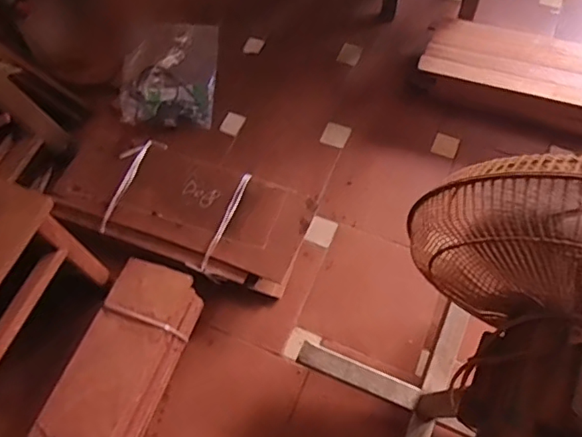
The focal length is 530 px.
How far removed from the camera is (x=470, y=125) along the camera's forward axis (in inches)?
59.16

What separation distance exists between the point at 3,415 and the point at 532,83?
1500 millimetres

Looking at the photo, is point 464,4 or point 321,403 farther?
point 464,4

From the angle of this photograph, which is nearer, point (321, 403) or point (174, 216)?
point (321, 403)

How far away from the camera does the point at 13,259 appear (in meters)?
0.952

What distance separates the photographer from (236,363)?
1249 millimetres

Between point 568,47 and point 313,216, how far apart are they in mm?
853

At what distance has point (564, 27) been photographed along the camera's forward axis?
5.325 ft

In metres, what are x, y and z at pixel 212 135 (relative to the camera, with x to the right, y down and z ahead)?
(-0.224, -0.237, 1.523)

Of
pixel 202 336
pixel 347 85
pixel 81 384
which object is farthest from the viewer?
pixel 347 85

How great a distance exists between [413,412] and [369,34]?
3.610 feet

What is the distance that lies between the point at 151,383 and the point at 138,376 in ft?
0.121

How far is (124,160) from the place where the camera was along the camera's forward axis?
4.618ft

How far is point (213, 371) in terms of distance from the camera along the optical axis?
124.5cm

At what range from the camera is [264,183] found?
136.3 centimetres

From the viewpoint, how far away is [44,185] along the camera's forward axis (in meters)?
1.436

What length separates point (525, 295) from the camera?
22.80 inches

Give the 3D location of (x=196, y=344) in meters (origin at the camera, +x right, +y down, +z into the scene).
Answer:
(-0.225, 0.300, 1.265)

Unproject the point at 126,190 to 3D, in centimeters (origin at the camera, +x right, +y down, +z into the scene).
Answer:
(-43.2, -7.3, 139.4)

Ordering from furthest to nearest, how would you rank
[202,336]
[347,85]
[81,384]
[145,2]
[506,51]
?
[145,2] > [347,85] > [506,51] > [202,336] > [81,384]

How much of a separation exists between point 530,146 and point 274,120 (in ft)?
2.345

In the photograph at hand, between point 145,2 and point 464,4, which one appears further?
point 145,2

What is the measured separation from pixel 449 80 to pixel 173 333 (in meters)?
0.986
